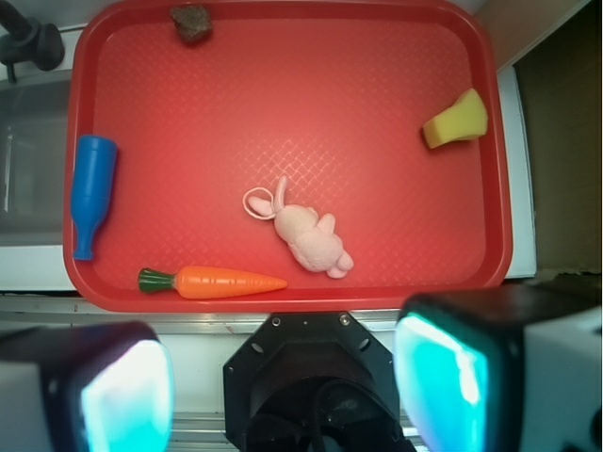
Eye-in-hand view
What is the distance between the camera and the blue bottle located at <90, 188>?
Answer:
roughly 0.257m
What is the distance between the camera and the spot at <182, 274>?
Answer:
roughly 0.260m
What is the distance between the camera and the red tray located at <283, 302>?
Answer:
roughly 0.265m
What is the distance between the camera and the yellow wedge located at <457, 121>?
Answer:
roughly 0.274m
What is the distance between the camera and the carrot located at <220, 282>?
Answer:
roughly 0.260m
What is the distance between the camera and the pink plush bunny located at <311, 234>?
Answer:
roughly 0.249m
